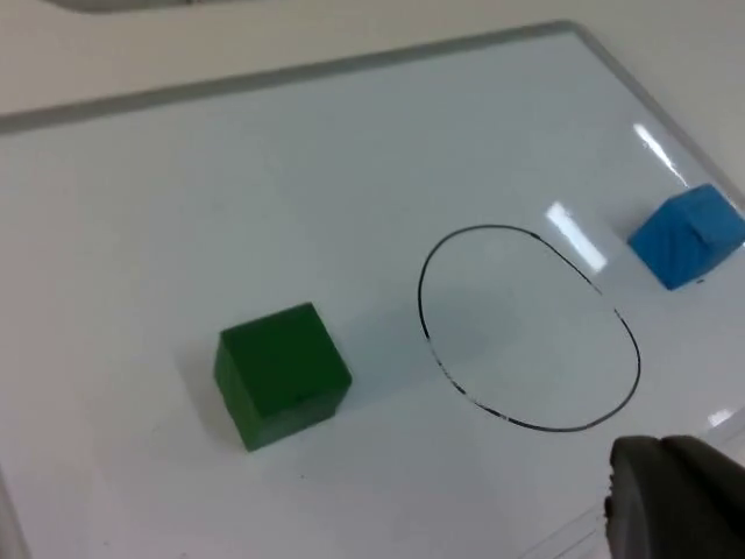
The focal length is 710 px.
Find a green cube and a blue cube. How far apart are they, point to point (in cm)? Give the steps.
Green cube: at (282, 375), depth ~ 33.3 cm
Blue cube: at (688, 236), depth ~ 48.5 cm
Gap in the image plane ~ 26.5 cm
Depth gap = 48.5 - 33.3 = 15.2 cm
Distance = sqrt(gap in the image plane**2 + depth gap**2) = sqrt(26.5**2 + 15.2**2) = 30.5 cm
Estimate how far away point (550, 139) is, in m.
0.571
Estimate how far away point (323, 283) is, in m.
0.431
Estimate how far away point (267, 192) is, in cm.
46.0
